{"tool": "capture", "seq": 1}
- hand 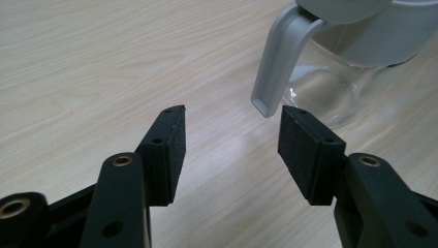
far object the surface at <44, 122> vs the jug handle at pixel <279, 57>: the surface at <44, 122>
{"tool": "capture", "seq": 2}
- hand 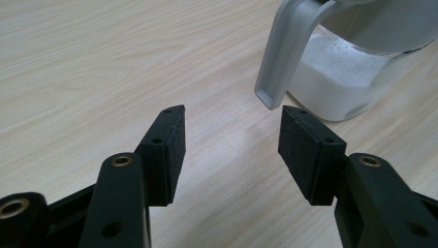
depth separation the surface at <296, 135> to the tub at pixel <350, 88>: 5.8 cm
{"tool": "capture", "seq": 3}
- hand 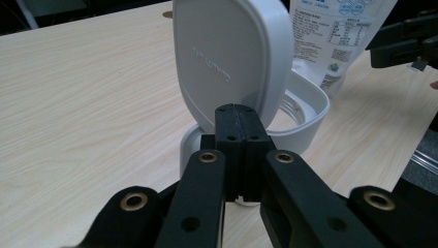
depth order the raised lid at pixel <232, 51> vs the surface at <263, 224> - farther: the surface at <263, 224>
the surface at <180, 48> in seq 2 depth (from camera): 22.9 cm
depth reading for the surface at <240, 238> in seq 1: 13.6 cm
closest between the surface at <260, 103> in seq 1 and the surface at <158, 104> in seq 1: the surface at <260, 103> in seq 1
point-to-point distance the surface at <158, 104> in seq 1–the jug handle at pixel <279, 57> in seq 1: 11.3 cm
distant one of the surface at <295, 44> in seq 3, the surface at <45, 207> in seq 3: the surface at <295, 44> in seq 3
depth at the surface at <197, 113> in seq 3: 14.8 cm
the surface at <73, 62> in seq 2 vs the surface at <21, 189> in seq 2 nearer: the surface at <21, 189> in seq 2
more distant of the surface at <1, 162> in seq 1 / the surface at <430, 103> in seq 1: the surface at <430, 103> in seq 1
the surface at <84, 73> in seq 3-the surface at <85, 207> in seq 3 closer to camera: the surface at <85, 207> in seq 3
